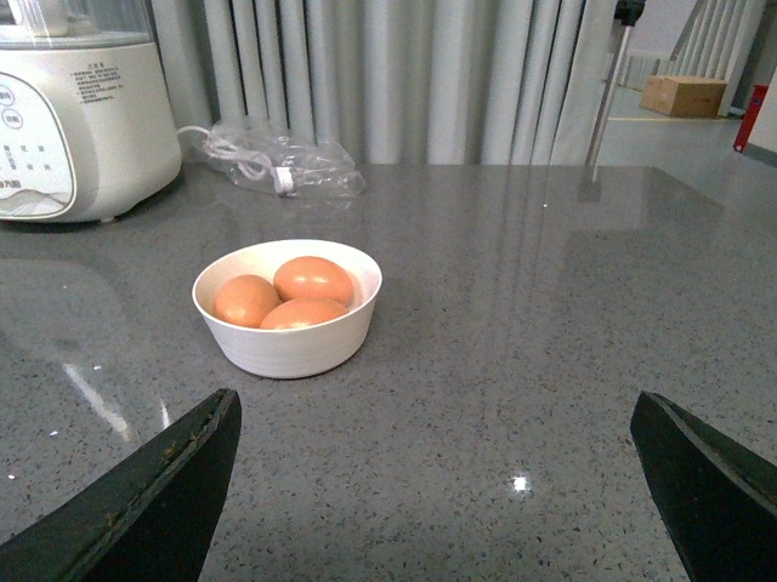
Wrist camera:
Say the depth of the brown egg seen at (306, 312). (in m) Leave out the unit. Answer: 0.281
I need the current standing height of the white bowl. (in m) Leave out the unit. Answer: 0.045
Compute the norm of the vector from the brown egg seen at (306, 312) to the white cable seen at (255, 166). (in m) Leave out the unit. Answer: 0.386
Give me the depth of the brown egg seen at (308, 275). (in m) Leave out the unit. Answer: 0.329
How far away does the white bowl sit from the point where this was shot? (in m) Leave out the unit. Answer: 0.276
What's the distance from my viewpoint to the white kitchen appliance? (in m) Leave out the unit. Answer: 0.439
